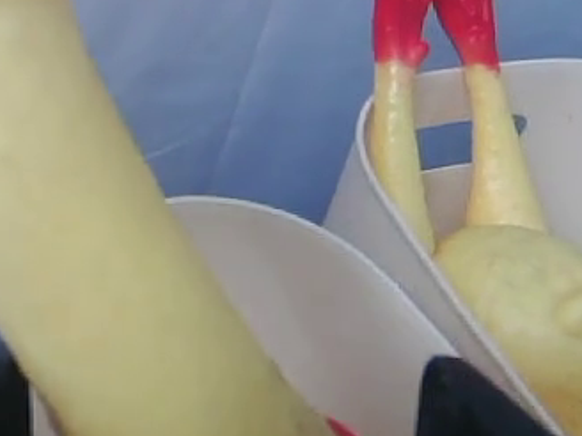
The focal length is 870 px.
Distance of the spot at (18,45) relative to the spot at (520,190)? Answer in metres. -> Approximately 0.261 m.
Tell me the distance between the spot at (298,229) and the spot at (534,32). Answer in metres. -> About 0.402 m, straight-line.
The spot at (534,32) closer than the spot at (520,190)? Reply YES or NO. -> NO
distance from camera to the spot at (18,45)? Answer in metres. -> 0.100 m.
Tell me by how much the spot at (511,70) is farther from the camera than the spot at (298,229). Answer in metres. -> The spot at (511,70) sits 0.106 m further back.
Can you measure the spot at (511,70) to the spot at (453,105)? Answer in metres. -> Straight line: 0.033 m.
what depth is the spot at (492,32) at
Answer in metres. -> It's roughly 0.336 m from the lens.
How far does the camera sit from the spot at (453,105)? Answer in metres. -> Somewhere near 0.344 m.
